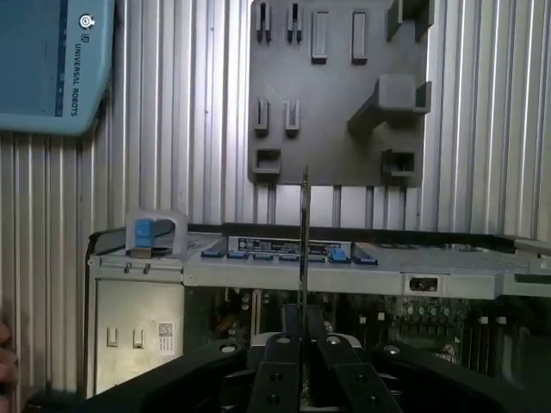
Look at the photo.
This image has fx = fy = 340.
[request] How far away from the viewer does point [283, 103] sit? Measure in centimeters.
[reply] 40.0 cm.
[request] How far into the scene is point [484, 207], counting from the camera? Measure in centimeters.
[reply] 40.4 cm.
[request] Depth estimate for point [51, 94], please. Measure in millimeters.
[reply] 375 mm.
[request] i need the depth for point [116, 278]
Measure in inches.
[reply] 9.7 in.
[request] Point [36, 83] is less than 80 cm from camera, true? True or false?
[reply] True.
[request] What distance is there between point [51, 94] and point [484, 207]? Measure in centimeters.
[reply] 51.9 cm.
